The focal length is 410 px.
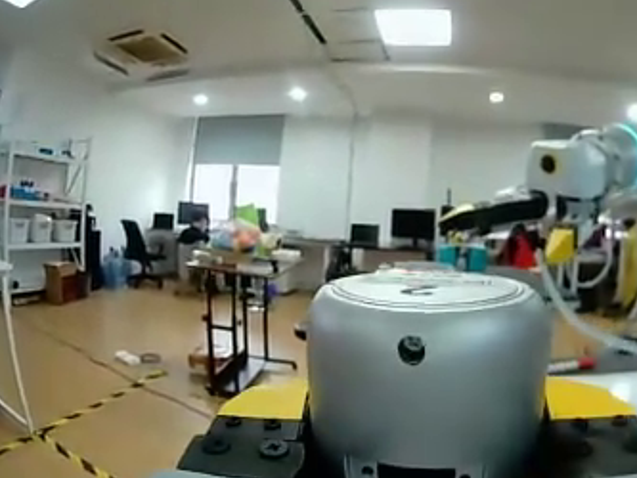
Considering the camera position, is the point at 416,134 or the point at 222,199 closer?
the point at 416,134

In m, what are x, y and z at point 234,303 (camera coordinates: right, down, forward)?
(-0.459, 0.339, 2.125)

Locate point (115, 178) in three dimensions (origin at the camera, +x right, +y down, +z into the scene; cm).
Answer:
(-268.2, -69.0, 475.6)

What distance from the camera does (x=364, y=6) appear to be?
271.8cm

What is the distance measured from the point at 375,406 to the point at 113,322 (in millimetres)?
3773

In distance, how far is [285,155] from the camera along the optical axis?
504.3cm

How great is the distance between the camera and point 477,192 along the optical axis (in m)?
4.34

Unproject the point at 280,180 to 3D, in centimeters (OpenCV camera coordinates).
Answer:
(-49.3, -71.5, 505.5)

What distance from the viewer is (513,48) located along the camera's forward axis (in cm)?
295.9

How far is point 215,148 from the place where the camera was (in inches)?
211.29

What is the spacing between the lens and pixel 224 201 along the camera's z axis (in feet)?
17.42

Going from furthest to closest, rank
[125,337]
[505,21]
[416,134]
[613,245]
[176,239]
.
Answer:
[176,239] → [416,134] → [613,245] → [125,337] → [505,21]

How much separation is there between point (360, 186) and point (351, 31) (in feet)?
6.47

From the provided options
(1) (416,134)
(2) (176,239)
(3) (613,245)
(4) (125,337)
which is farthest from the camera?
(2) (176,239)

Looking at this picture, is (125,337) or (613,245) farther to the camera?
(613,245)

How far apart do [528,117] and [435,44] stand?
1.84 metres

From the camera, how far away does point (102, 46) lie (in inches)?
135.84

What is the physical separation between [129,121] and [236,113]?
4.937 ft

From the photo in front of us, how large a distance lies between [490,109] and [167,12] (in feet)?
12.12

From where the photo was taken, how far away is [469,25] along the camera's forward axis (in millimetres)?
2740

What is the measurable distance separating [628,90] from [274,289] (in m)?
4.65

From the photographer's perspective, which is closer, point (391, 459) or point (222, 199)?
point (391, 459)

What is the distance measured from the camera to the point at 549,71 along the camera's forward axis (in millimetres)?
3203
